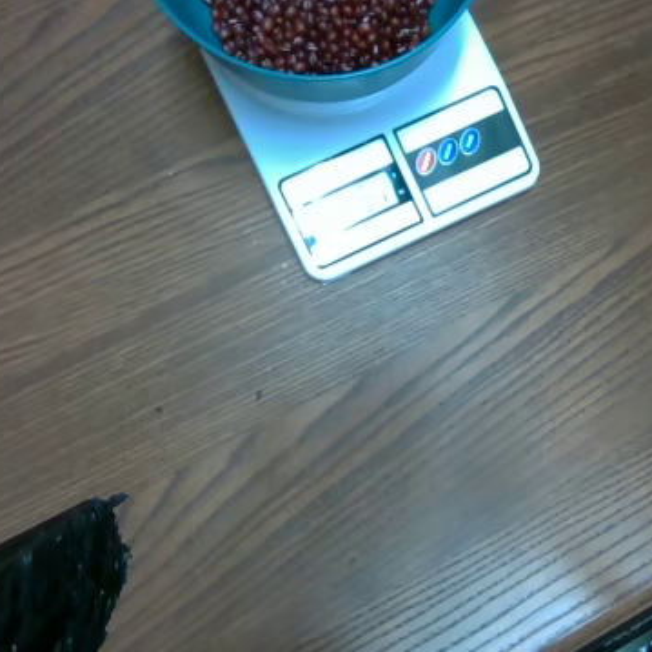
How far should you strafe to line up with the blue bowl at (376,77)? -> left 0.017m
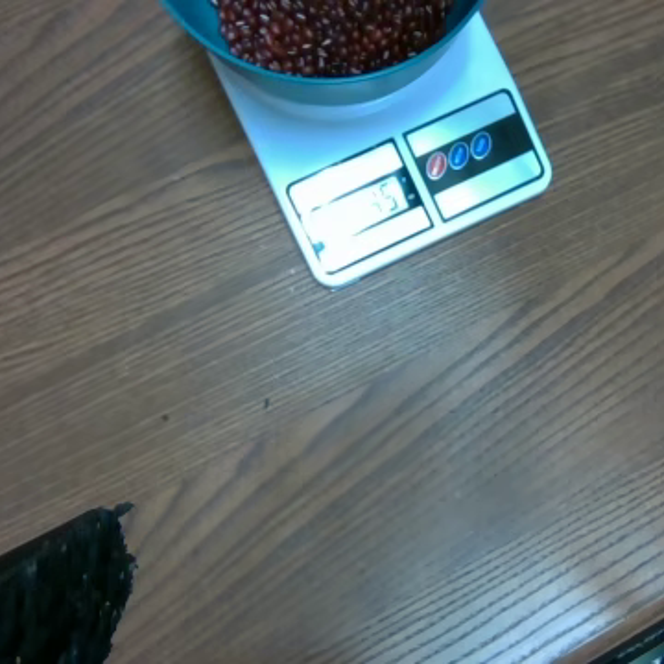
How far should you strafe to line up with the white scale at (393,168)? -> left 0.016m
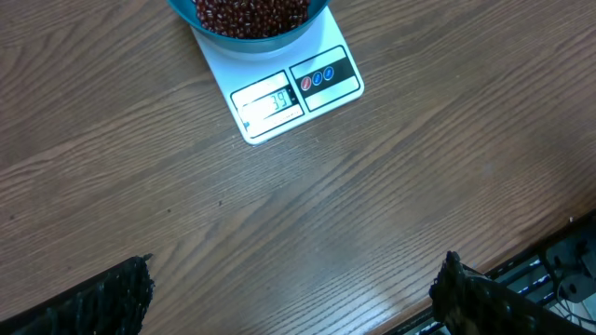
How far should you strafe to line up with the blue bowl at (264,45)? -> left 0.032m
